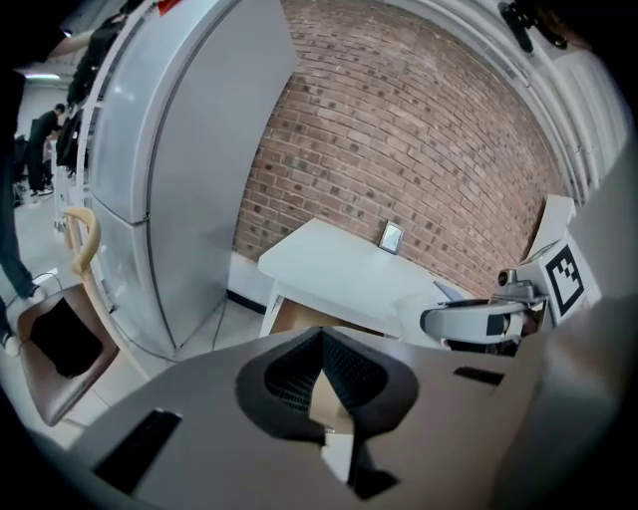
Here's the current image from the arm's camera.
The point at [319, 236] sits 47.8cm from the camera.
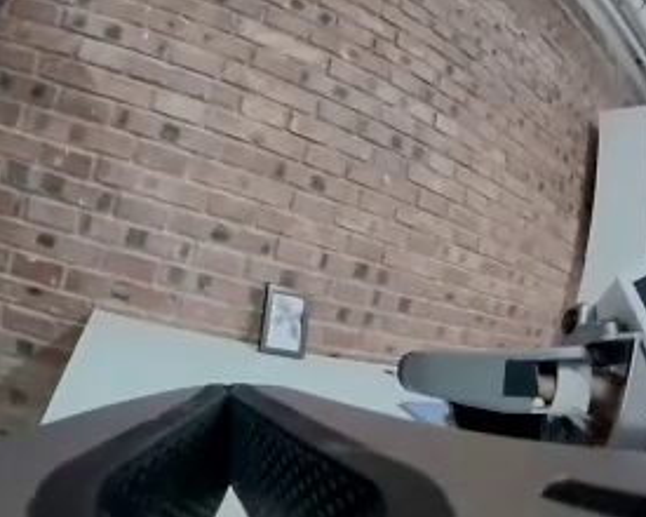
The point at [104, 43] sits 54.9cm from the camera.
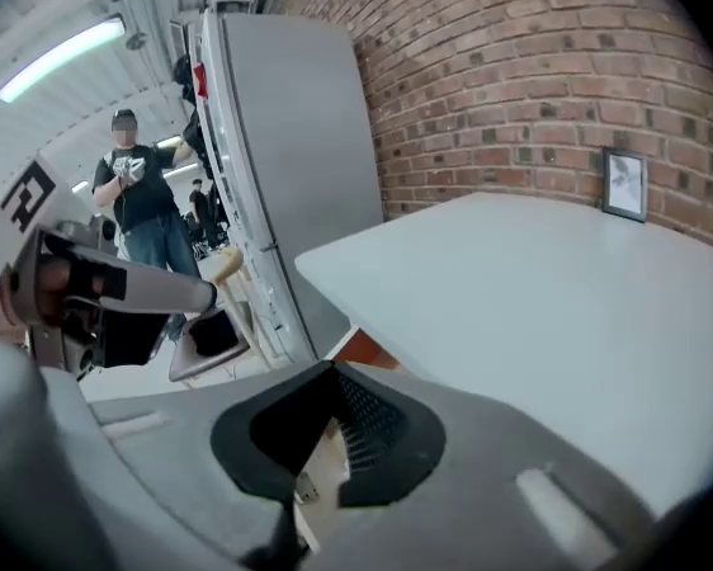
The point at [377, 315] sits 14.9cm from the camera.
